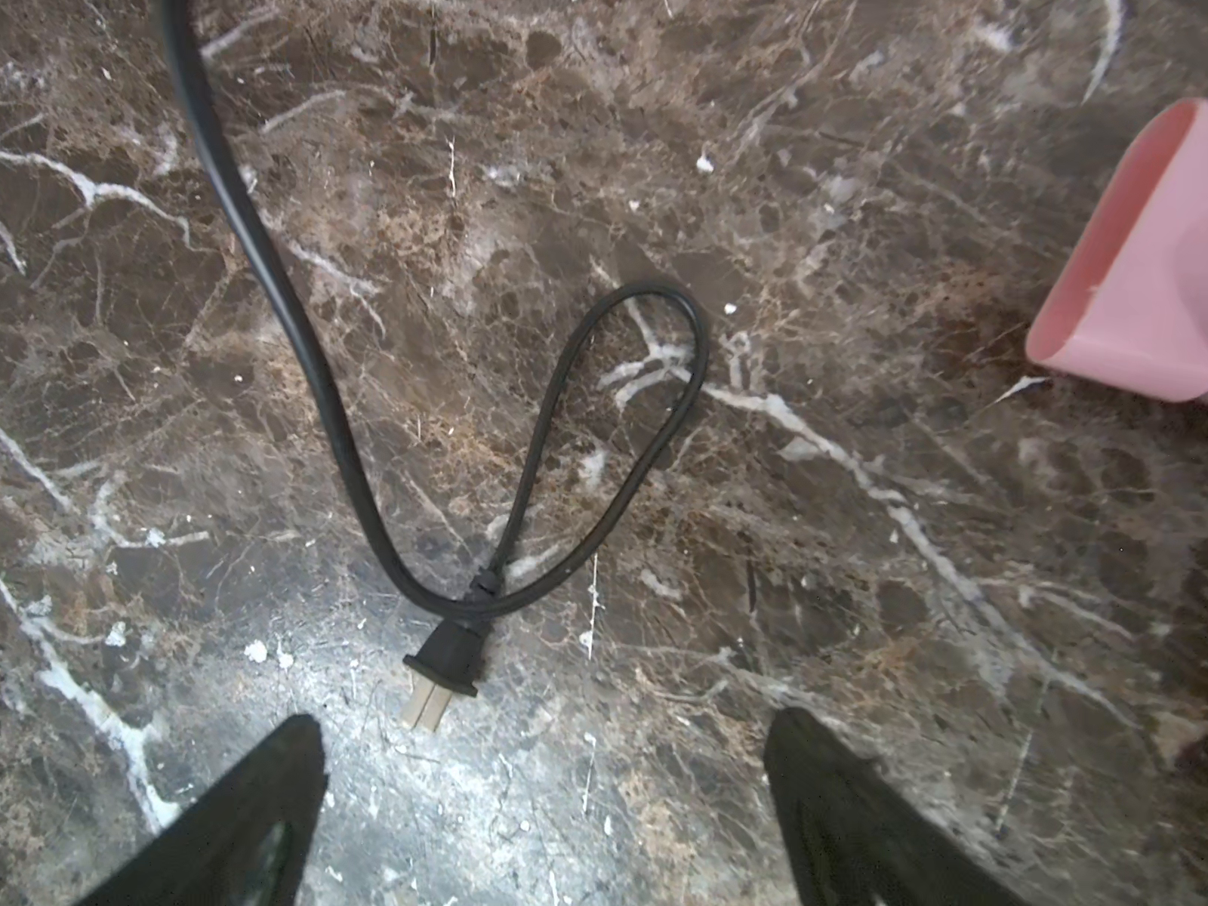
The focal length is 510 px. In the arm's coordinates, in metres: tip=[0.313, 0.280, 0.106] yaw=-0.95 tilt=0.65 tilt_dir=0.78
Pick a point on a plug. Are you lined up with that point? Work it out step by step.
Plug: at (448, 654)
Spot straight below the gripper: (579, 645)
Error right in the picture ≈ -0.048 m
Error up in the picture ≈ -0.003 m
Picture right, in the arm's axes = (cos(yaw), sin(yaw)) = (cos(-0.95), sin(-0.95)) = (0.582, -0.813)
Picture up, in the arm's axes = (-sin(yaw), cos(yaw)) = (0.813, 0.582)
Move = error right × picture right + error up × picture up = -0.048 × (0.582, -0.813) + (-0.003) × (0.813, 0.582) = (-0.030, 0.037) m
Target = tip + move = (0.313, 0.280) + (-0.030, 0.037) = (0.283, 0.317) m
Distance to move = √((-0.030)² + 0.037²) = 0.048 m
Lined up (within 0.02 m)? 0.048 ≥ 0.02, so no
